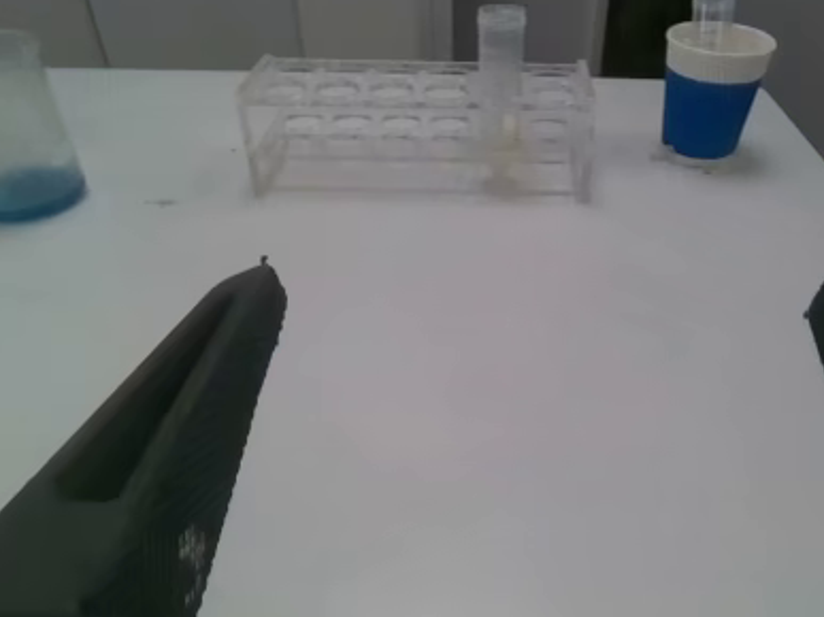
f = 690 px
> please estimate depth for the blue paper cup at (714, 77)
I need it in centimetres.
approx. 48.7 centimetres
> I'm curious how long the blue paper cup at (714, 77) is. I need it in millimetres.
approx. 89 millimetres
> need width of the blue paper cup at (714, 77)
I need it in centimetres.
approx. 6.2 centimetres
